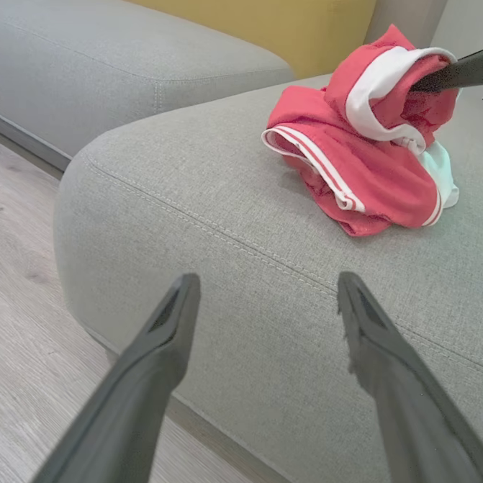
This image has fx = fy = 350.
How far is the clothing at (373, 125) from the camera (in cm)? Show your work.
Actual span ≈ 16.0 cm
Endpoints: (339, 66), (432, 224)
Span in pixels = sqrt((432 - 339)^2 + (224 - 66)^2) = 183 px
Distance = focal length * actual span / span in pixels = 350 * 16.0 / 183 = 30.6 cm
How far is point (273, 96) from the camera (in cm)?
59.2
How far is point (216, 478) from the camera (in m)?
0.450
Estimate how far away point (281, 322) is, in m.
0.285
